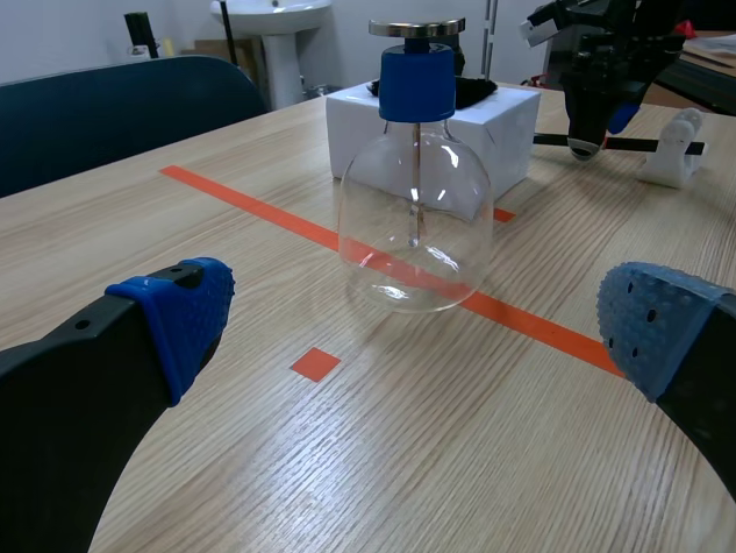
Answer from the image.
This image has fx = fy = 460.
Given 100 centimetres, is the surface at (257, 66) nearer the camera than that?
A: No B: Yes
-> A
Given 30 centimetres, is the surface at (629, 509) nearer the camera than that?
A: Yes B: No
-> A
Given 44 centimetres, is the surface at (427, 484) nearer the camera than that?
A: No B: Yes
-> B
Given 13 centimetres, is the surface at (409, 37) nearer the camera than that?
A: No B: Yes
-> A
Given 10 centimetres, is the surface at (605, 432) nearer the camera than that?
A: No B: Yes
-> A
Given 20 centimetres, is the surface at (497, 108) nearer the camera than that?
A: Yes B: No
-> B
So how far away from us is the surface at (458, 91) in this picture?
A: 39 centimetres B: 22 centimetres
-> A
